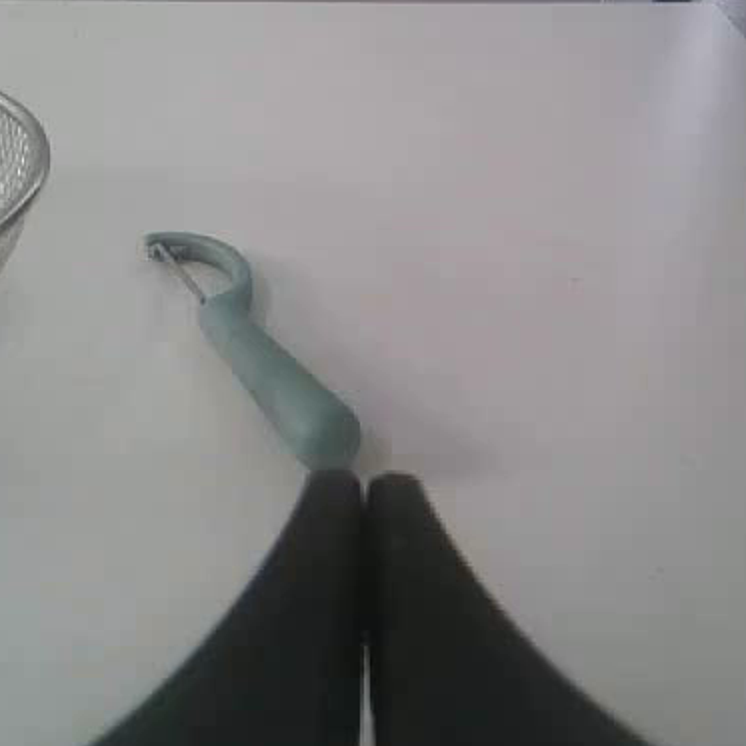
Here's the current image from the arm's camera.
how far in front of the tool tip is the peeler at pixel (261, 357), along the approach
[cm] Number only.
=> 23
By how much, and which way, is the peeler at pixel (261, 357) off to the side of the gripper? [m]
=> left by 0.03
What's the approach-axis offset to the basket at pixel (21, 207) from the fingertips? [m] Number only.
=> 0.24
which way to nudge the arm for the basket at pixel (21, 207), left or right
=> left
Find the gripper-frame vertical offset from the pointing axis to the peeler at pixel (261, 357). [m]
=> down by 0.08
